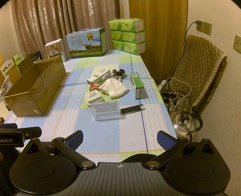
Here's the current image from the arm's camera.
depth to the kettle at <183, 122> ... 48.8 centimeters
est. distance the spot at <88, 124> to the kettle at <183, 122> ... 43.9 centimeters
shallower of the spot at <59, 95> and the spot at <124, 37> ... the spot at <59, 95>
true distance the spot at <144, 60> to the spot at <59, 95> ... 74.8 centimeters
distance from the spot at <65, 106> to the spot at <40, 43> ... 168.3 centimeters
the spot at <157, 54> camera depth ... 88.9 centimeters
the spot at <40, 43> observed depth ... 127.9 centimeters
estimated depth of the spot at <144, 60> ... 92.1 centimeters
